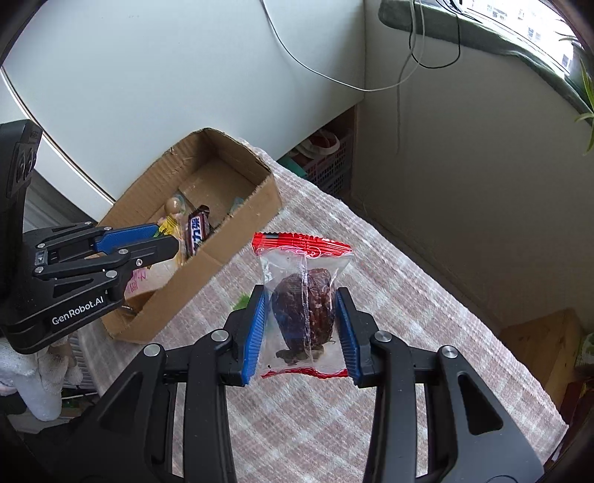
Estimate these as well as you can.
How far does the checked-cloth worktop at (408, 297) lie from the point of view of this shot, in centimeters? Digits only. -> 20.6
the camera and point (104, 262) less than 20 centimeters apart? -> Yes
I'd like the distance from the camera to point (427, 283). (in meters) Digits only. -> 0.211
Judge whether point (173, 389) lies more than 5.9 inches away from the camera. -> No
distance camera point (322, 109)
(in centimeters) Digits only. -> 47.9
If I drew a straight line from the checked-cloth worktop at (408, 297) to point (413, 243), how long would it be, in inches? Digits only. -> 28.5
